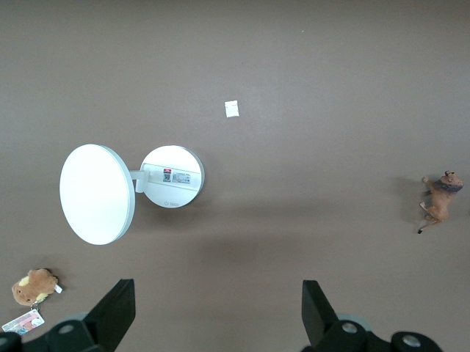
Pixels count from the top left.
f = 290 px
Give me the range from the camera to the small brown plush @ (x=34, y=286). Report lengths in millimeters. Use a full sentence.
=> The small brown plush @ (x=34, y=286) appears at a camera distance of 562 millimeters.
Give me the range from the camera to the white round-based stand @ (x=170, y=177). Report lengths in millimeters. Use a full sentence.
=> The white round-based stand @ (x=170, y=177) appears at a camera distance of 535 millimeters.
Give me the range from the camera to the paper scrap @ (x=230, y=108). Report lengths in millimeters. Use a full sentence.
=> The paper scrap @ (x=230, y=108) appears at a camera distance of 543 millimeters.
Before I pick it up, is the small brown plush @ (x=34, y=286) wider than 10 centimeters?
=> no
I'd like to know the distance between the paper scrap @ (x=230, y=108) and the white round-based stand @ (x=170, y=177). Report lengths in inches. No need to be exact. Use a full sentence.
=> The white round-based stand @ (x=170, y=177) lies at a distance from the paper scrap @ (x=230, y=108) of about 7 inches.
